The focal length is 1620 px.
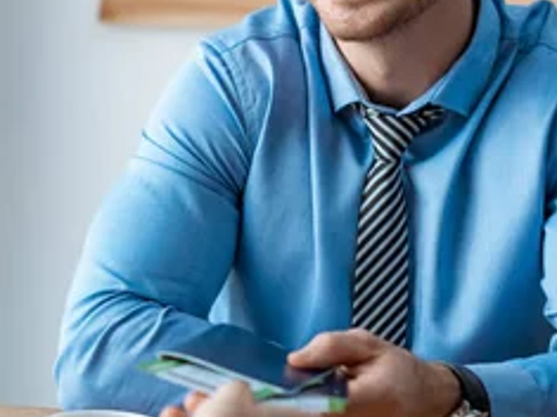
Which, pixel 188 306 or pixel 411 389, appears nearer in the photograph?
pixel 411 389

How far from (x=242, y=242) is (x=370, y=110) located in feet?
0.73

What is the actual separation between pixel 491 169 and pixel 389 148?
121 millimetres

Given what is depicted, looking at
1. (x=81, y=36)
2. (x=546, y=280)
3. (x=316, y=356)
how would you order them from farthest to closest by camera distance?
(x=81, y=36) → (x=546, y=280) → (x=316, y=356)

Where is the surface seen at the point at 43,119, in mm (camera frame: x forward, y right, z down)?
(3059, -447, -169)

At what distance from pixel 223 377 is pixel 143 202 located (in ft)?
1.93

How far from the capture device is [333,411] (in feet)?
4.43

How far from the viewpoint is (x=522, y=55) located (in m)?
2.02

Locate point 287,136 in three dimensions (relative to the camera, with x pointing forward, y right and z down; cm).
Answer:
(197, 1, -9)

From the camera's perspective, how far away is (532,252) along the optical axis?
191 cm

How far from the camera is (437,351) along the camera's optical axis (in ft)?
6.24

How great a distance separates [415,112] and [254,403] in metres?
0.84

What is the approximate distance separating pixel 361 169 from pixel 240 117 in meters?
0.16

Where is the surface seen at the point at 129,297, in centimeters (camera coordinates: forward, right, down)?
(178, -16, 10)

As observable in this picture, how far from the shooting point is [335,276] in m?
1.92

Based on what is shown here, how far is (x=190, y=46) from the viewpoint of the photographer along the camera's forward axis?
3.02 m

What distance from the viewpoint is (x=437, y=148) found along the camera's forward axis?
1.96 meters

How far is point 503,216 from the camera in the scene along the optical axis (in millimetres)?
1912

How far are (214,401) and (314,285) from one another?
2.53 feet

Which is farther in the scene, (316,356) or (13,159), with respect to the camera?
(13,159)

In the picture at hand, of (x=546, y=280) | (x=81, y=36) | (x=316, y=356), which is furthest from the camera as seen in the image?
(x=81, y=36)

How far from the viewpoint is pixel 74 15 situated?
119 inches
